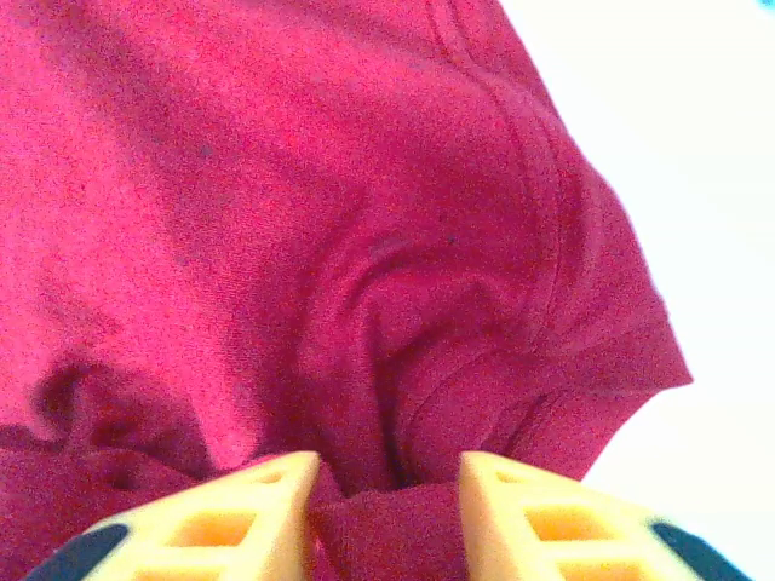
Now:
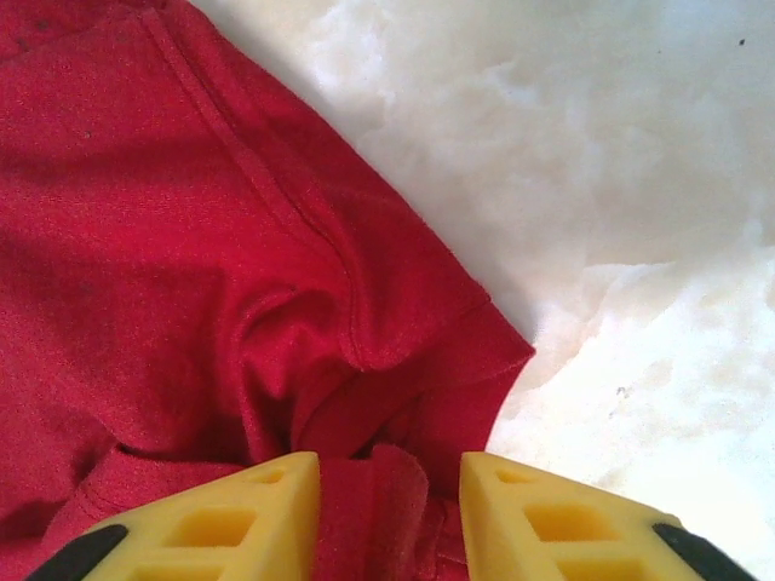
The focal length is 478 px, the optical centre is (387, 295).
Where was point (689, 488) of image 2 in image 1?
out of view
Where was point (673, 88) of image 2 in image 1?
out of view
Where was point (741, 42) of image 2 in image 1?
out of view
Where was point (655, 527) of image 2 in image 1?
on the gripper
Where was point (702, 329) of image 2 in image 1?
out of view
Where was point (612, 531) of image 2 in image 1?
on the gripper
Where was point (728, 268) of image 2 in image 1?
out of view
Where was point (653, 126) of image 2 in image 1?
out of view
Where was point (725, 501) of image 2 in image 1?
out of view
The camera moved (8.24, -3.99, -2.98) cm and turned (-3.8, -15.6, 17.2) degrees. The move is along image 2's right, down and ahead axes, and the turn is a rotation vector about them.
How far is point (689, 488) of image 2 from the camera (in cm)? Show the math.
Match in image 1: out of view, so can't triangulate
Depth ≈ 13.8 cm
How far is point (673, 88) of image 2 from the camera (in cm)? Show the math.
Match in image 1: out of view, so can't triangulate
Depth ≈ 12.9 cm
